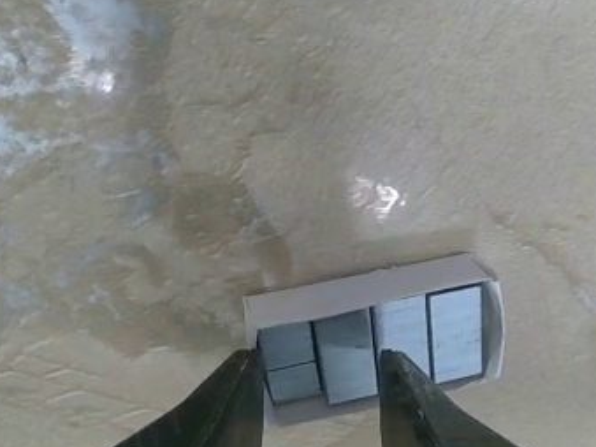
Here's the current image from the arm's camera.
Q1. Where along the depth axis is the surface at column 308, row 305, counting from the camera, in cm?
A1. 15.6 cm.

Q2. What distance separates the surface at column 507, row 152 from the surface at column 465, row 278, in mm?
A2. Straight line: 30 mm.

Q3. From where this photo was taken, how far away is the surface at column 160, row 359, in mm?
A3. 166 mm, roughly.

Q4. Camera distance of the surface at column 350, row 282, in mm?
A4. About 159 mm from the camera.

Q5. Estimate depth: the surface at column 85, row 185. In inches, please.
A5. 5.7 in or so.

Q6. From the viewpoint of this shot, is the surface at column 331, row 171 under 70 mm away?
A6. no

